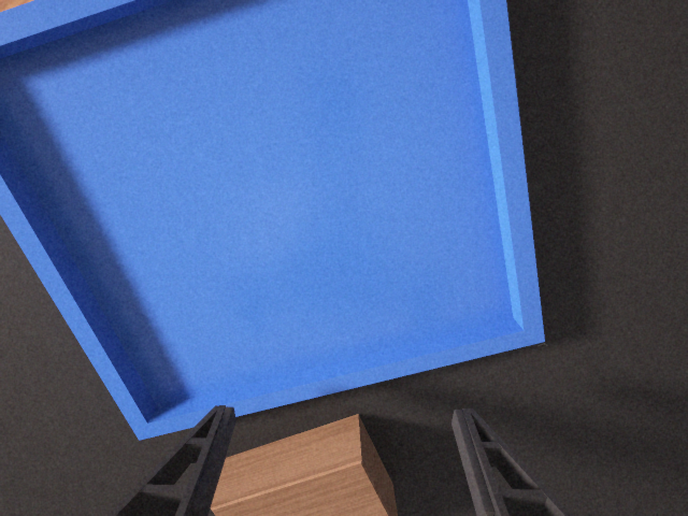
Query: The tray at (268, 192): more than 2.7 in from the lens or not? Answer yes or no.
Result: yes
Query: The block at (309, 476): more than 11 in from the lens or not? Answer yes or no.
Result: no
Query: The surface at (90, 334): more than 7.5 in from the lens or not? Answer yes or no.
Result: no
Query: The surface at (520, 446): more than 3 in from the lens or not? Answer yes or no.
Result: yes
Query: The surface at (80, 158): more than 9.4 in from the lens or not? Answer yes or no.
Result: no
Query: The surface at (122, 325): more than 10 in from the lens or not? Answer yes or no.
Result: no
